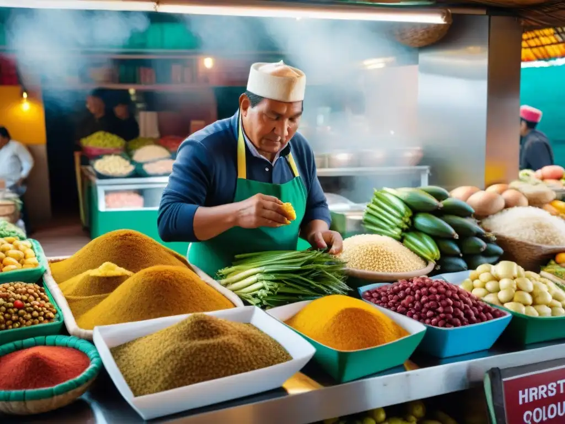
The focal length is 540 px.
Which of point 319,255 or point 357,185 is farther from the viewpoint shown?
point 357,185

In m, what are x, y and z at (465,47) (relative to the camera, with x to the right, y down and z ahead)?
(1.23, -1.10, 3.62)

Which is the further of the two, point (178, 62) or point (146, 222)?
point (178, 62)

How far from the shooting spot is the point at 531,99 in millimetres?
8461

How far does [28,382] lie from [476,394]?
47.4 inches

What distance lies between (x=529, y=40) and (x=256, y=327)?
5157 millimetres

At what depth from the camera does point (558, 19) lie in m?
3.31

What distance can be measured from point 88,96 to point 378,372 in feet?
20.0

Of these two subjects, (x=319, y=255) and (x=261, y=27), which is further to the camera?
(x=261, y=27)

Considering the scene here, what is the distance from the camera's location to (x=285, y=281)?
1666mm

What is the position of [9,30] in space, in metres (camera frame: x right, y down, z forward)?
(-2.65, -1.76, 5.26)

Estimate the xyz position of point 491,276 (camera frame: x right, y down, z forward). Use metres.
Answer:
(0.67, 0.21, 1.75)

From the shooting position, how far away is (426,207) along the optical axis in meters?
2.41

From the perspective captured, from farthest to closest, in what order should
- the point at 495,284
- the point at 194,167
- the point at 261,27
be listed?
the point at 261,27, the point at 194,167, the point at 495,284

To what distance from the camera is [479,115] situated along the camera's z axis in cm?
361

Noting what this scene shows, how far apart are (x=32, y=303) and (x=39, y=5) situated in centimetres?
167

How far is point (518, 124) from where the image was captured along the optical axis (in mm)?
3623

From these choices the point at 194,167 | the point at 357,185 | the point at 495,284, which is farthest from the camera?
the point at 357,185

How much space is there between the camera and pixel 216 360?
1167 mm

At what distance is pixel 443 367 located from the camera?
139 centimetres

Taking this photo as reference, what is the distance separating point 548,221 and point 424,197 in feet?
2.13

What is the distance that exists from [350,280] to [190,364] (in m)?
0.92

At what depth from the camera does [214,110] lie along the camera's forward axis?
729 cm
